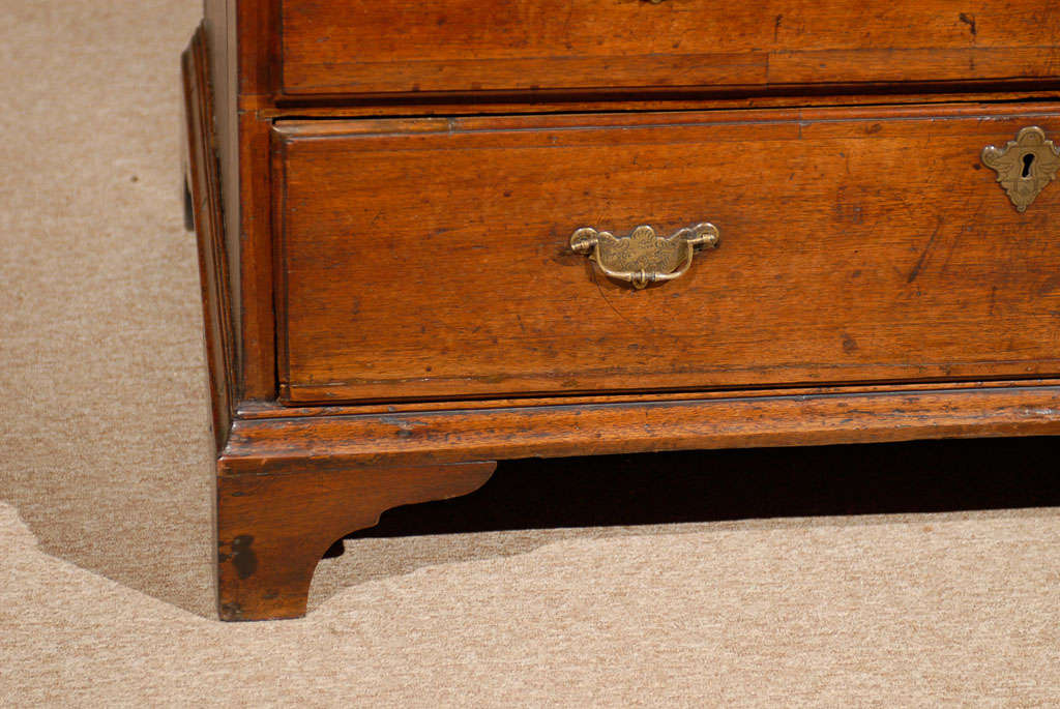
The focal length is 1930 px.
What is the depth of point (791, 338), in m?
1.506
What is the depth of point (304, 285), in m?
1.437
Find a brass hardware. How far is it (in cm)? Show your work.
Pixel: (645, 252)
Endpoints: (571, 248), (716, 245)
Apparent span = sqrt((716 - 571)^2 + (248 - 245)^2) = 145 px
Real span: about 11.0 cm
Distance = focal length * real span / apparent span = 1930 * 11.0 / 145 = 146.4 cm
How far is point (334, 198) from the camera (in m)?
1.416
